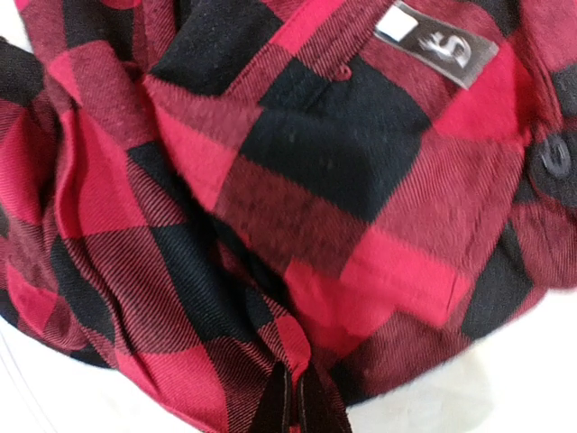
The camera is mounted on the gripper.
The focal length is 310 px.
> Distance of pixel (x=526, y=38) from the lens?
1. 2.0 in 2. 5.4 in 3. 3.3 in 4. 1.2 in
3
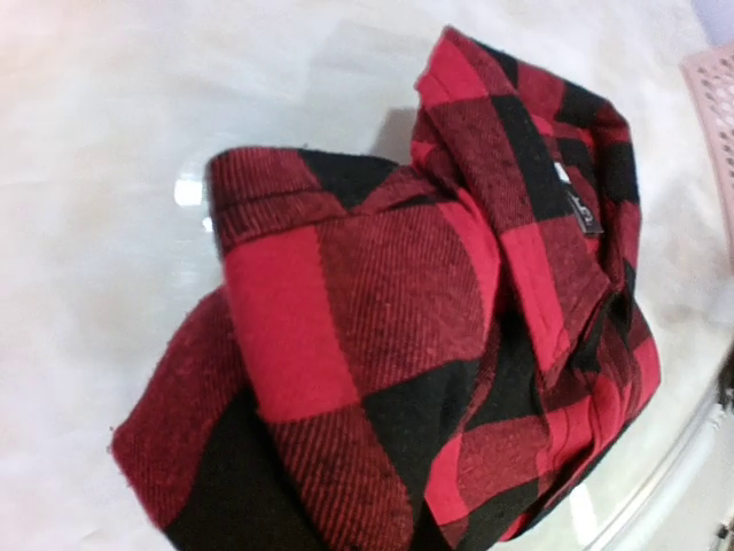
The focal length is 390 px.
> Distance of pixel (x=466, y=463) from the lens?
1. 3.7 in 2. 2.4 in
1
